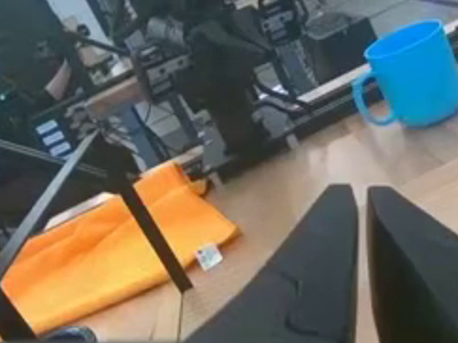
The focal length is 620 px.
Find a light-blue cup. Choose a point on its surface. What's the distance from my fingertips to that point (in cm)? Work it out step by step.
Where the fingertips would meet: pixel (360, 221), depth ≈ 10.9 cm
Light-blue cup: pixel (409, 55), depth ≈ 60.4 cm
Ahead = object depth − fingertip depth = 60.4 − 10.9 = 49.5 cm
Right of the fingertips ≈ 9.6 cm
Down from the fingertips ≈ -7.9 cm
Straight-line distance = √(ahead² + right² + down²) = √(49.5² + 9.6² + (-7.9)²) = 51.0 cm
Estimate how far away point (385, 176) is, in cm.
56.8
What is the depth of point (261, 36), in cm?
60.4
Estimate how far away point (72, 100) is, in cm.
211.6
